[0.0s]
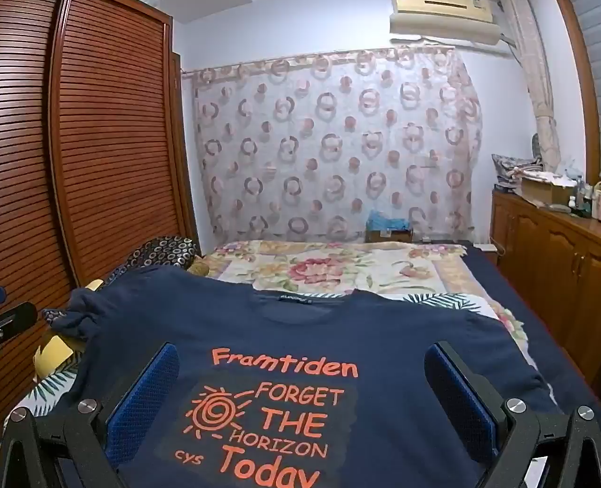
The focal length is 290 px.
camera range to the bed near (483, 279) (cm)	102
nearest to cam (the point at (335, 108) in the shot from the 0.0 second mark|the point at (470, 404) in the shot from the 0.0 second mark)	point at (470, 404) in the shot from the 0.0 second mark
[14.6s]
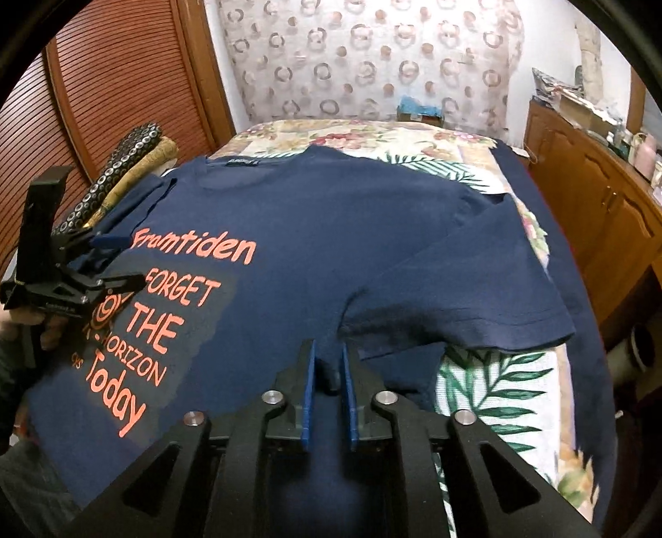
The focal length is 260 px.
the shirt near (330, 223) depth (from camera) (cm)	23
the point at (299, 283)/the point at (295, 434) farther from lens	point at (299, 283)
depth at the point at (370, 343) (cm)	16
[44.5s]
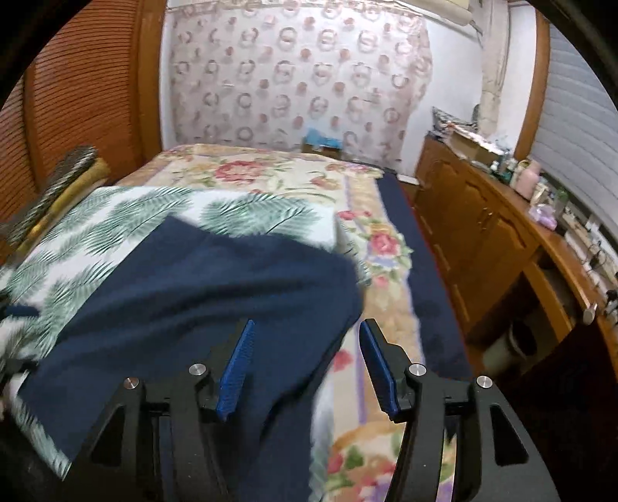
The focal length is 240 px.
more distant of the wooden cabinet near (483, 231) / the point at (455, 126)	point at (455, 126)
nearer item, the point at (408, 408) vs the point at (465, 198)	point at (408, 408)
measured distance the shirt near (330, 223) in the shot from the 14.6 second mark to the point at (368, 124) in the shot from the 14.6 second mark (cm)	122
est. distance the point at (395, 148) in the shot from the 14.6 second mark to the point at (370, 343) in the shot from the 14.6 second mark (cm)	99
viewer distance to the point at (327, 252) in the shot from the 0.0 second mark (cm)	147
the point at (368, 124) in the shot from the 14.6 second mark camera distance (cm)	120
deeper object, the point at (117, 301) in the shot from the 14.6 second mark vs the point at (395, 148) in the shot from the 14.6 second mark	point at (395, 148) in the shot from the 14.6 second mark
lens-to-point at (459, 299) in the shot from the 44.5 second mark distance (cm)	122
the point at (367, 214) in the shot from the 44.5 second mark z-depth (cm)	92
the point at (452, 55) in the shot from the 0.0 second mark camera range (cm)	160
